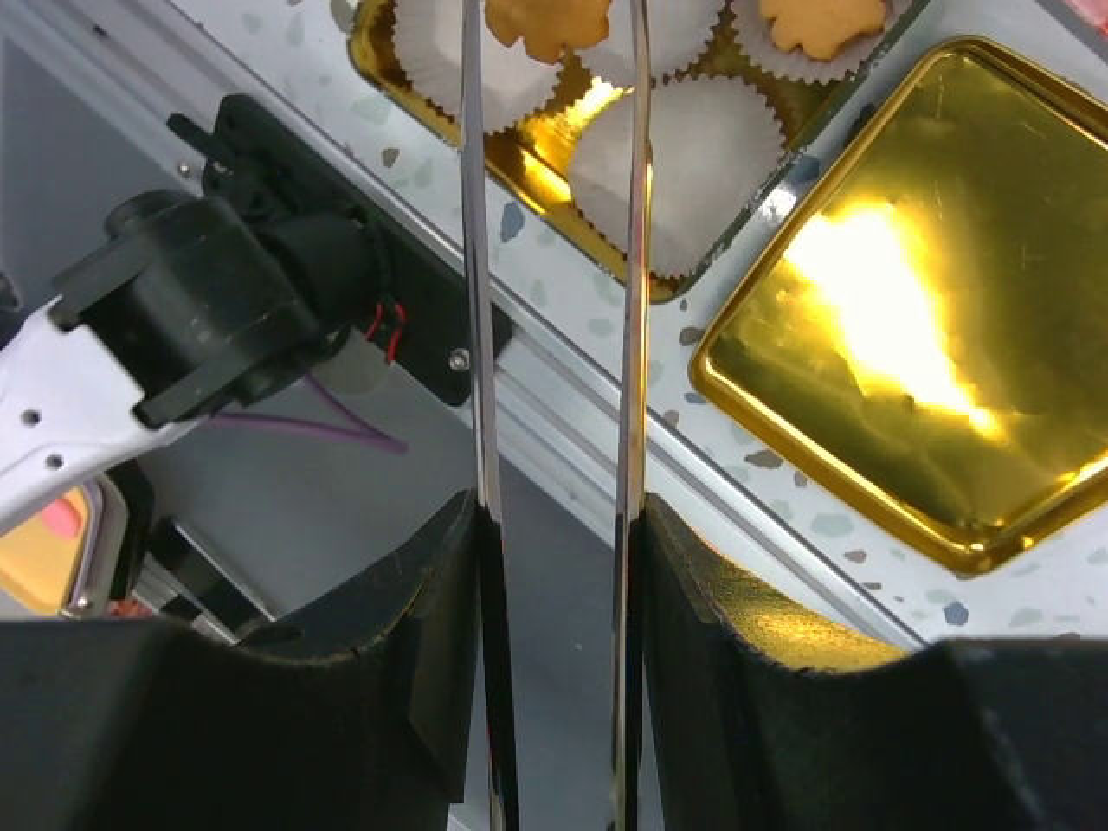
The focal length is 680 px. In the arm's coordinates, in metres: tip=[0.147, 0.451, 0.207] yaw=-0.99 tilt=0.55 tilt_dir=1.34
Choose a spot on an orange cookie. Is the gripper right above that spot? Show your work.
Orange cookie: pixel (821, 26)
Where the gripper would land: (732, 277)
Gap right in the picture ~ 0.025 m
Gap up in the picture ~ 0.098 m
Picture right, in the arm's axes = (cos(yaw), sin(yaw)) = (cos(-0.99), sin(-0.99)) = (0.549, -0.836)
Picture up, in the arm's axes = (-sin(yaw), cos(yaw)) = (0.836, 0.549)
Move = gap right * picture right + gap up * picture up = 0.025 * (0.549, -0.836) + 0.098 * (0.836, 0.549) = (0.096, 0.033) m
Target = tip + move = (0.147, 0.451) + (0.096, 0.033) = (0.243, 0.484) m
Length of the move = sqrt(0.096**2 + 0.033**2) = 0.102 m
Lined up (within 0.02 m)? 0.102 >= 0.02, so no
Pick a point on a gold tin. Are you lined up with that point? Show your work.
Gold tin: pixel (909, 345)
Where the gripper would land: (732, 277)
Gap right in the picture ~ 0.079 m
Gap up in the picture ~ -0.022 m
Picture right, in the arm's axes = (cos(yaw), sin(yaw)) = (cos(-0.99), sin(-0.99)) = (0.549, -0.836)
Picture up, in the arm's axes = (-sin(yaw), cos(yaw)) = (0.836, 0.549)
Move = gap right * picture right + gap up * picture up = 0.079 * (0.549, -0.836) + (-0.022) * (0.836, 0.549) = (0.025, -0.078) m
Target = tip + move = (0.147, 0.451) + (0.025, -0.078) = (0.172, 0.373) m
Length of the move = sqrt(0.025**2 + (-0.078)**2) = 0.082 m
Lined up (within 0.02 m)? 0.082 >= 0.02, so no
